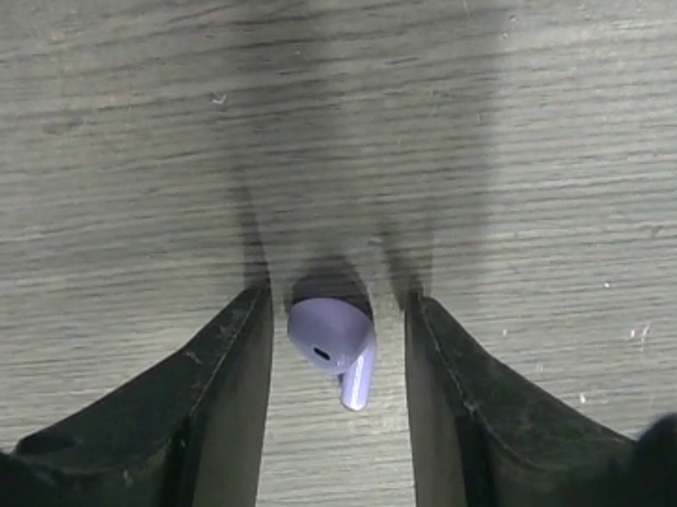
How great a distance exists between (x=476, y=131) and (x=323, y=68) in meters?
0.029

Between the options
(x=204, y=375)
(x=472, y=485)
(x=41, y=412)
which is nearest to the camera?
(x=472, y=485)

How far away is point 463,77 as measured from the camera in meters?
0.121

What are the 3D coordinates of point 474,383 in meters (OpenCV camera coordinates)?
(0.018, 0.017, 0.095)

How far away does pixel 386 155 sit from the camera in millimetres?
130

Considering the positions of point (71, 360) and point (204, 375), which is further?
point (71, 360)

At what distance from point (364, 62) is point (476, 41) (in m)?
0.018

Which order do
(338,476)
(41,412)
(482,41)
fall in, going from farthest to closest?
(338,476)
(41,412)
(482,41)

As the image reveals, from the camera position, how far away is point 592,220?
141mm

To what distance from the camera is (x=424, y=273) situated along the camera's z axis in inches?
5.79

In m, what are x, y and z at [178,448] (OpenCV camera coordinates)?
(-0.016, 0.019, 0.073)

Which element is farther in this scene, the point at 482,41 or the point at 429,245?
the point at 429,245

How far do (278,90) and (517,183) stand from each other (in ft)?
0.156

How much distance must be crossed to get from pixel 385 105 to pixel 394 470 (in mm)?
102

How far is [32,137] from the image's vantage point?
124 mm

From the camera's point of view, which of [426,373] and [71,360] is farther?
[71,360]

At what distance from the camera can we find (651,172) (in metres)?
0.135

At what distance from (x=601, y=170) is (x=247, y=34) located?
6.9cm

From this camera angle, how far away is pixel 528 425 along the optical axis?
8.1cm

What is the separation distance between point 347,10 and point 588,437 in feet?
0.237

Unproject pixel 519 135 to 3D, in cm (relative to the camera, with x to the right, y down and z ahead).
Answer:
(3.2, -2.1, 12.9)

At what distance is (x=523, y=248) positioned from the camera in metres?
0.145

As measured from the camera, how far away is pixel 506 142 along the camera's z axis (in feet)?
0.424
